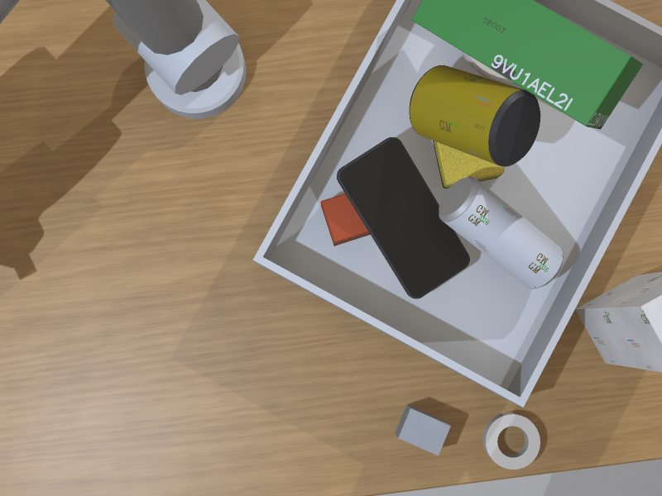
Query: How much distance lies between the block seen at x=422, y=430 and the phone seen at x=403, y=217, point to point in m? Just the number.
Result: 0.214
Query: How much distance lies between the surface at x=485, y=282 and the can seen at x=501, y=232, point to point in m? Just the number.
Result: 0.093
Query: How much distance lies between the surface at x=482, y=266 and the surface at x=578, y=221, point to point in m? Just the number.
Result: 0.113
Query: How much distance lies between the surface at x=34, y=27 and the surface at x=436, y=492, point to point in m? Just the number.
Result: 1.064
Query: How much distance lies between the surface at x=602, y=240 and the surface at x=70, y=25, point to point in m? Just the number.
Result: 0.603
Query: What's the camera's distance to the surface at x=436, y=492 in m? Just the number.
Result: 1.674
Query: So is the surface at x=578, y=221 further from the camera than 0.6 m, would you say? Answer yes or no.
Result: Yes.
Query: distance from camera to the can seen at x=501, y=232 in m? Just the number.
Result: 0.922
